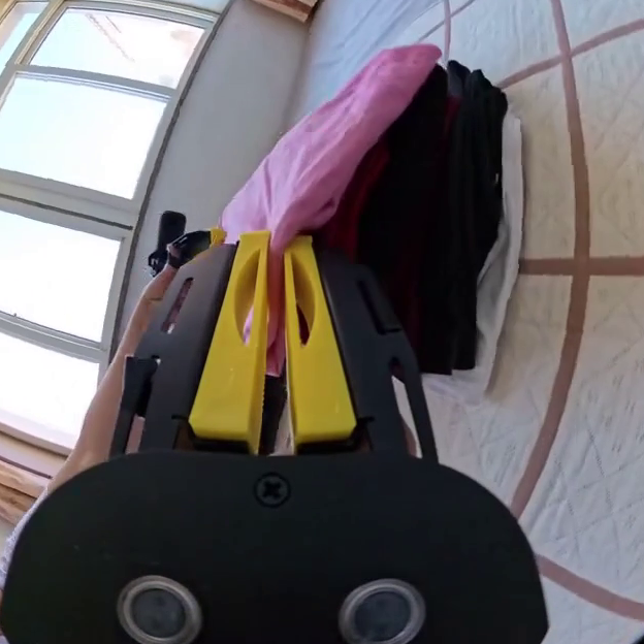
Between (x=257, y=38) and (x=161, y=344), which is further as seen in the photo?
(x=257, y=38)

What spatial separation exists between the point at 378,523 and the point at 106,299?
1476 millimetres

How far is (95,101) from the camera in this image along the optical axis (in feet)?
2.87

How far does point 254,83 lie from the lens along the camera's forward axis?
1008mm

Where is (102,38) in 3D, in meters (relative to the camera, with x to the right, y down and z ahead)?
(-1.176, -1.534, 0.753)

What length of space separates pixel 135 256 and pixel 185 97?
78.0cm

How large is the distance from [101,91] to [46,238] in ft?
2.75

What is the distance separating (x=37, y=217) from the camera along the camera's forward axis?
34.57 inches

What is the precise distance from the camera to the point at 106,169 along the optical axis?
38.75 inches

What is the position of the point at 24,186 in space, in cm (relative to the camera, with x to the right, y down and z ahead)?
(-143.5, -60.0, 79.4)

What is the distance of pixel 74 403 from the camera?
1082 mm

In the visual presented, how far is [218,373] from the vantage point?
0.07 metres

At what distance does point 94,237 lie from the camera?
1.05 metres

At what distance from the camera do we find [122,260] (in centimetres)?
106.4

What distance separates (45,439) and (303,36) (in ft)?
8.27

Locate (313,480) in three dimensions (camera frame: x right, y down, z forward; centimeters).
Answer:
(-0.1, 3.1, 5.2)

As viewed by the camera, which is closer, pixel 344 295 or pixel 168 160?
pixel 344 295

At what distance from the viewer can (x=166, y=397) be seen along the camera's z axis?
0.06m

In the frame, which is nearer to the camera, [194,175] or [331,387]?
[331,387]

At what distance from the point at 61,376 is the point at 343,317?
1.62m

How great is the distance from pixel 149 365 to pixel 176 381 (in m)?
0.01
